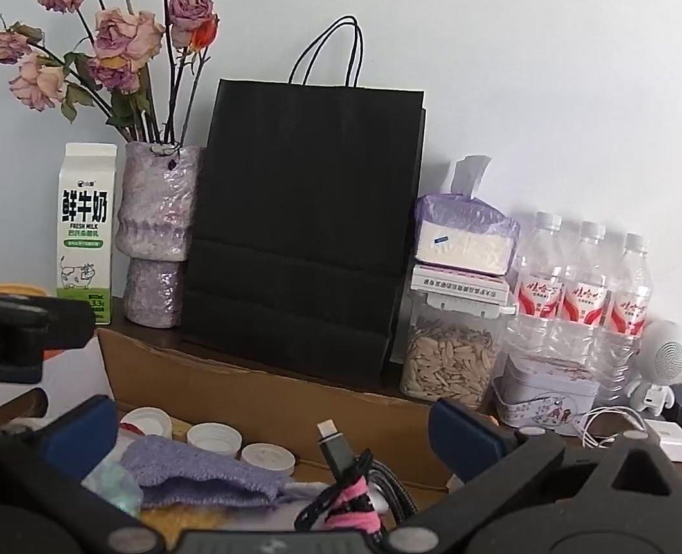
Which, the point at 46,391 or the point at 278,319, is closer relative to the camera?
the point at 46,391

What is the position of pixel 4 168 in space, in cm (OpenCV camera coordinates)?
(-64.7, -22.1, 74.8)

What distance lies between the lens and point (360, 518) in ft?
0.58

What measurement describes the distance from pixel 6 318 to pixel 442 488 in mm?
323

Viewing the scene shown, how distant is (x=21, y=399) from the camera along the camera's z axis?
266 millimetres

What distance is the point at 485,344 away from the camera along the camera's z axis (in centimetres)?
48.7

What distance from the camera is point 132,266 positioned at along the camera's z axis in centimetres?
58.3

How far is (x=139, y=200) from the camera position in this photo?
54.6 cm

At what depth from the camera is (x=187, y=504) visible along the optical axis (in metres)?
0.19

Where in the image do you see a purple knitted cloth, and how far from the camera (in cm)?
(197, 473), 19.0 cm

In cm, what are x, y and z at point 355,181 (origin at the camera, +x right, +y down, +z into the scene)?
(1.6, -10.1, 50.1)

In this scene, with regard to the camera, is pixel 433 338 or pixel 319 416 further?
pixel 433 338

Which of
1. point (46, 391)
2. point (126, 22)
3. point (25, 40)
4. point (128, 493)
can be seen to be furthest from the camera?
point (25, 40)

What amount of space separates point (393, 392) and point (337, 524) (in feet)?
1.15

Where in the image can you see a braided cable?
(347, 491)

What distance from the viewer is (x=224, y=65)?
2.037ft

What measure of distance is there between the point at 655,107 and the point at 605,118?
3.26 inches

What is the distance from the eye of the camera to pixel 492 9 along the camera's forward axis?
1.748ft

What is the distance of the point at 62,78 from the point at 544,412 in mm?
671
